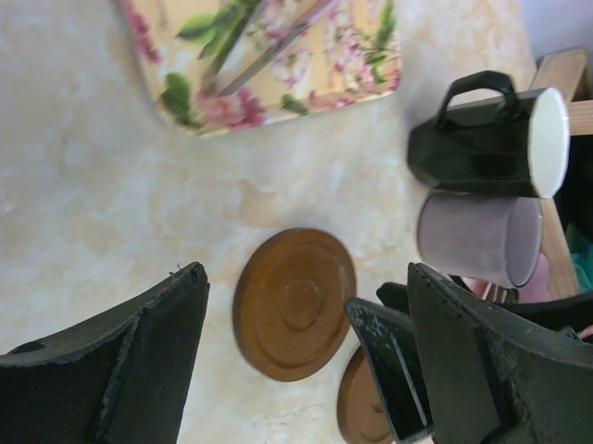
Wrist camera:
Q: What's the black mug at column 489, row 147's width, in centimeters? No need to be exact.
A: 12 cm
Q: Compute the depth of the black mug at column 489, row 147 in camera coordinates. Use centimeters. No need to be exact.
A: 30 cm
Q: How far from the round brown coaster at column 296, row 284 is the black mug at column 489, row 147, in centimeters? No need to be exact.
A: 18 cm
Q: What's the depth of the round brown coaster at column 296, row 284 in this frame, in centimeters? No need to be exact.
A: 28 cm
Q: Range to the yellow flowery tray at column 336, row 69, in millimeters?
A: 296 mm
